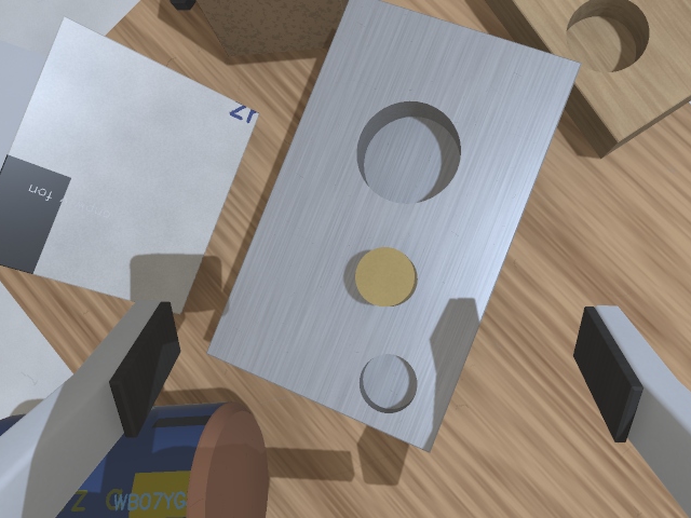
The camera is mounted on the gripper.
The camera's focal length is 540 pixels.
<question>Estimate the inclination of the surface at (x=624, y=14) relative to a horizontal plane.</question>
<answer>~90°.</answer>
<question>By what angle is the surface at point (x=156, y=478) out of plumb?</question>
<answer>~65°.</answer>
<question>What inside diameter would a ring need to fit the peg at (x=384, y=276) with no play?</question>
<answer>~2.1 centimeters.</answer>
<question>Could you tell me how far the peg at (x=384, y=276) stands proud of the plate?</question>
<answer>~1.6 centimeters.</answer>
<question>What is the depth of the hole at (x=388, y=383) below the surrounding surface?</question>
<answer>~0.8 centimeters.</answer>
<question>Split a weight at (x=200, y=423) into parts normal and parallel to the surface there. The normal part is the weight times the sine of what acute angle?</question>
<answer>~28°.</answer>
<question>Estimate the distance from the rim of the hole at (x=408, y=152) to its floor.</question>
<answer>~1.7 centimeters.</answer>
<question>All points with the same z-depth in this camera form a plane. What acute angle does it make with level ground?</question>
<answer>~12°.</answer>
